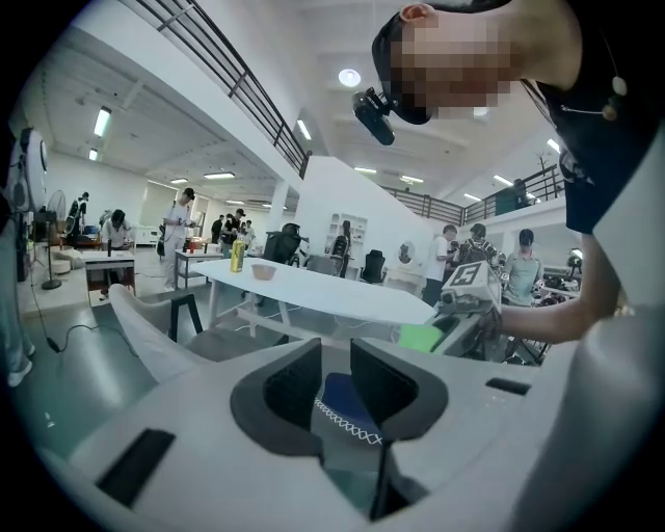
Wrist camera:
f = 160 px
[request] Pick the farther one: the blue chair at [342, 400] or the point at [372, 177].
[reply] The point at [372, 177]
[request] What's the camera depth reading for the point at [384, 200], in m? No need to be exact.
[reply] 3.7 m
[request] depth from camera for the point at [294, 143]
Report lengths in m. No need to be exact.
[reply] 3.4 m
